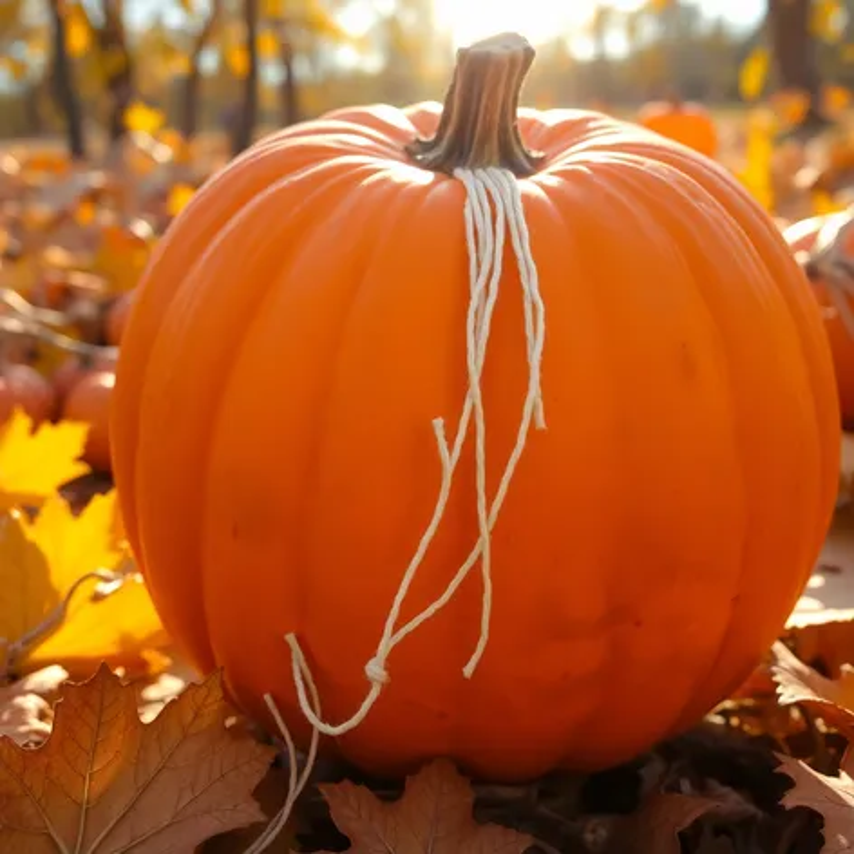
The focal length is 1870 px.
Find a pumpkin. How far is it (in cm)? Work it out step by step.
Pixel: (384, 350)
Opposite edges: (118, 366), (829, 496)
Size in the image = sqrt((829 - 118)^2 + (496 - 366)^2) = 723 px
Physical size ≈ 29.1 cm
Depth = focal length * physical size / size in the image = 1870 * 29.1 / 723 = 75.3 cm
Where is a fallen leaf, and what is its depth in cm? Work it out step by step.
Pixel: (89, 610)
Opposite edges: (62, 498), (111, 663)
Size in the image = sqrt((111 - 62)^2 + (663 - 498)^2) = 172 px
Physical size ≈ 7.8 cm
Depth = focal length * physical size / size in the image = 1870 * 7.8 / 172 = 84.8 cm
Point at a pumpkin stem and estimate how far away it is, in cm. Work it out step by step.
Pixel: (482, 111)
Opposite edges: (453, 172), (511, 33)
Size in the image = sqrt((511 - 453)^2 + (172 - 33)^2) = 151 px
Physical size ≈ 6.4 cm
Depth = focal length * physical size / size in the image = 1870 * 6.4 / 151 = 79.3 cm
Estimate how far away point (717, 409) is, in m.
0.74
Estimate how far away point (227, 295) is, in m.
0.76
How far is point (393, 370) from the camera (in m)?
0.72
